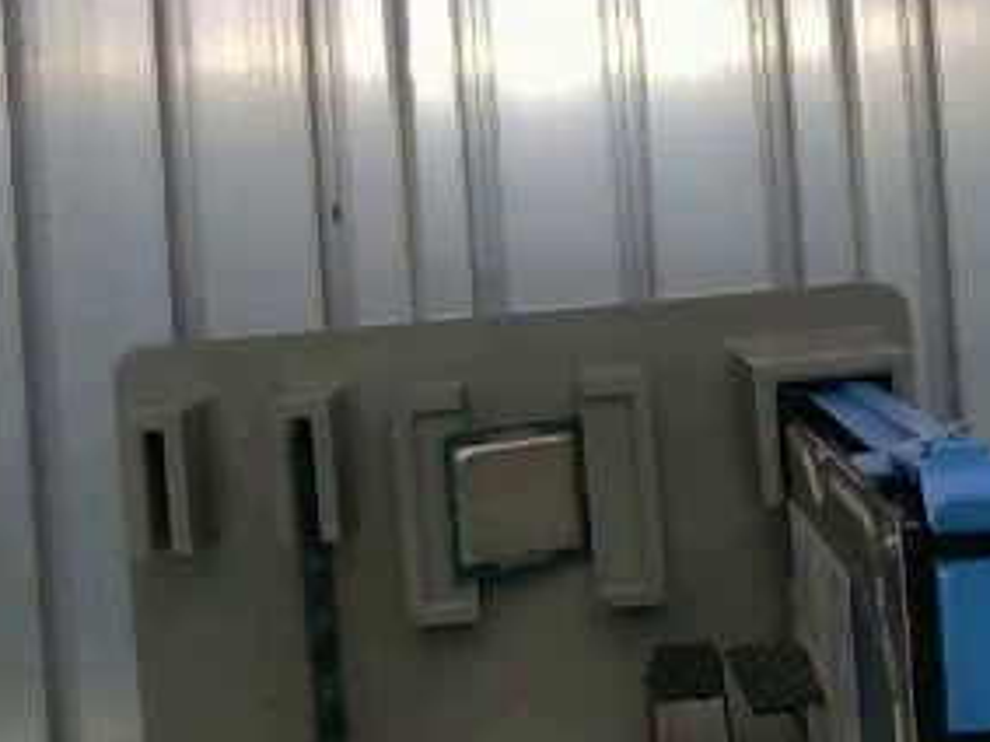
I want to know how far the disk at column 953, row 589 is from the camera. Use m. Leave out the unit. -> 0.213
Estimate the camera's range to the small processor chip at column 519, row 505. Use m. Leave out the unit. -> 0.352
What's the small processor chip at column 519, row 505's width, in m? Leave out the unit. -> 0.034
